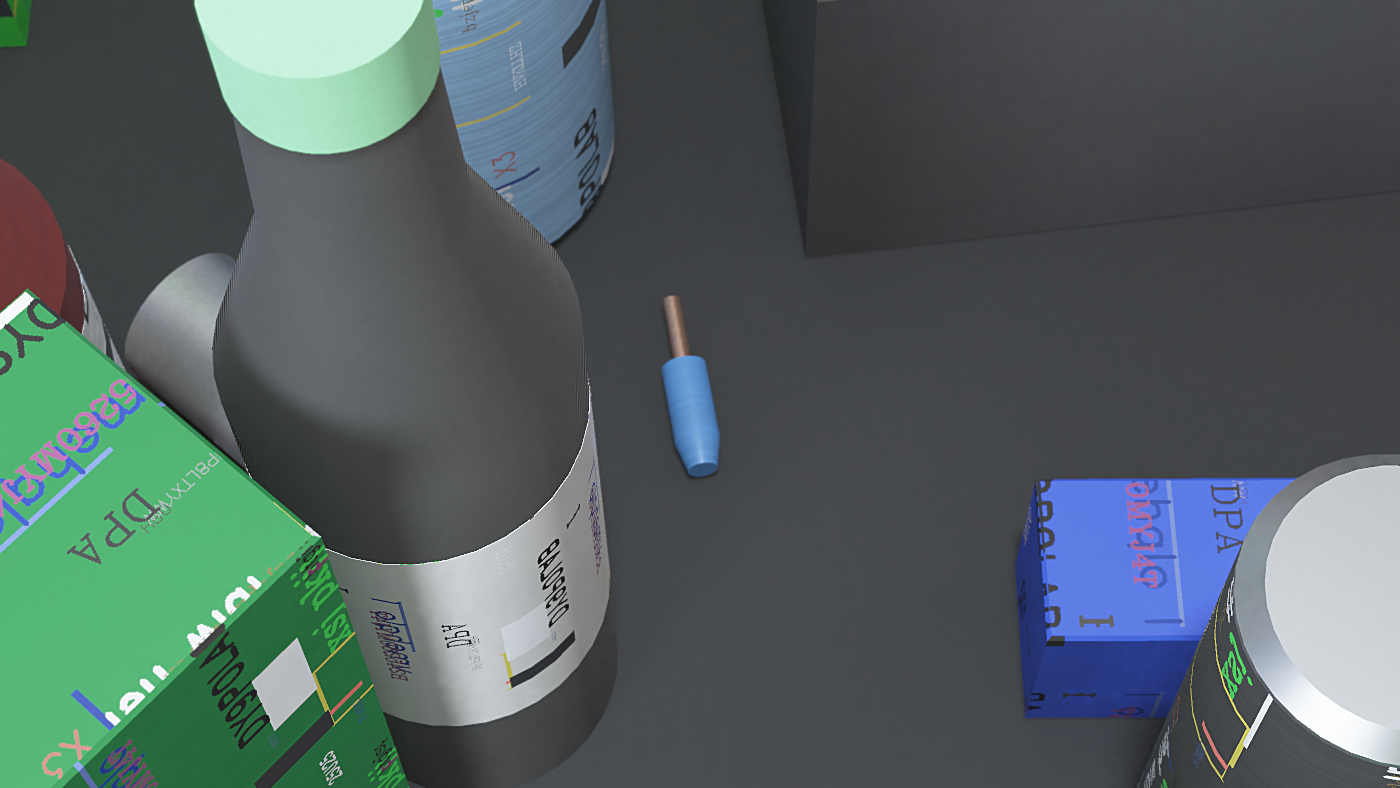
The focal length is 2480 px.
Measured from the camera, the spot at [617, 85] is 23 in away.
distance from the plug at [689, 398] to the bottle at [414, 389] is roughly 7 in
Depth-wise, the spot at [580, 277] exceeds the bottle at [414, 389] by 8 in.
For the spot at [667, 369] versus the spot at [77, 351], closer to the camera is the spot at [77, 351].
